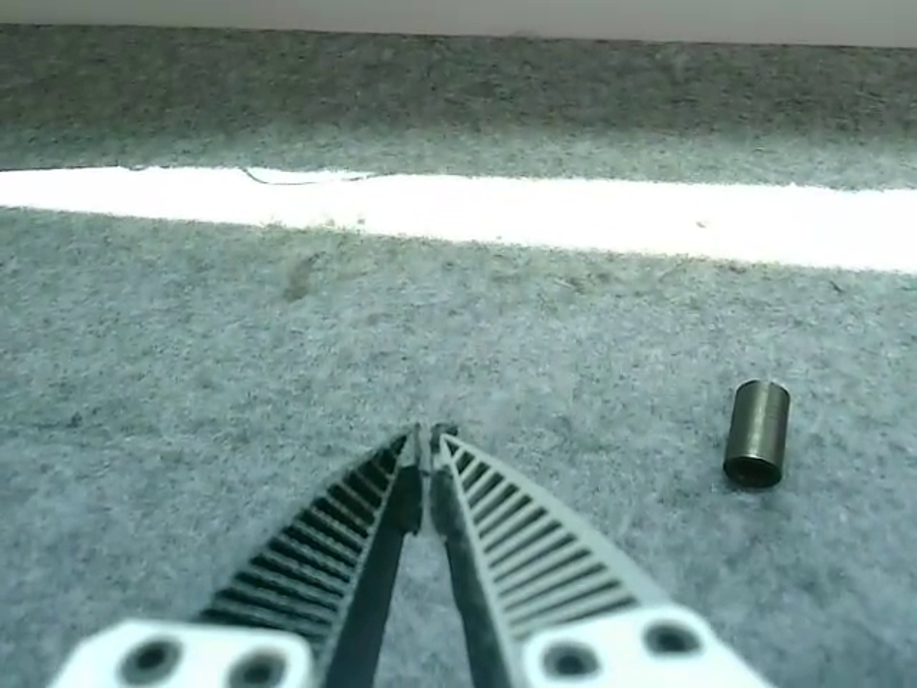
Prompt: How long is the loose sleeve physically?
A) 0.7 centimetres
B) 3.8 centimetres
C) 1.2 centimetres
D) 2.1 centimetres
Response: B) 3.8 centimetres

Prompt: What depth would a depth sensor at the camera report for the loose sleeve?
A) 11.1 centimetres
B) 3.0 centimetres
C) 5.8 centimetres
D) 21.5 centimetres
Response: D) 21.5 centimetres

